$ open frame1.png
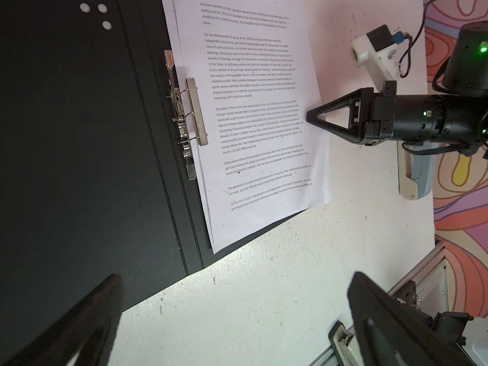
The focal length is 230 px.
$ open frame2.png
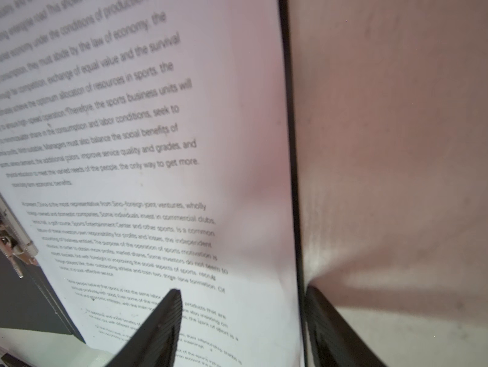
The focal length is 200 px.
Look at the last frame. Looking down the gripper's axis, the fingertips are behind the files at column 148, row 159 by 2 centimeters.
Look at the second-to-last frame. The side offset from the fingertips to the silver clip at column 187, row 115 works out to 5 centimeters left.
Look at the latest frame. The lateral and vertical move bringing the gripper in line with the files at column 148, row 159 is 4 centimeters left and 6 centimeters up.
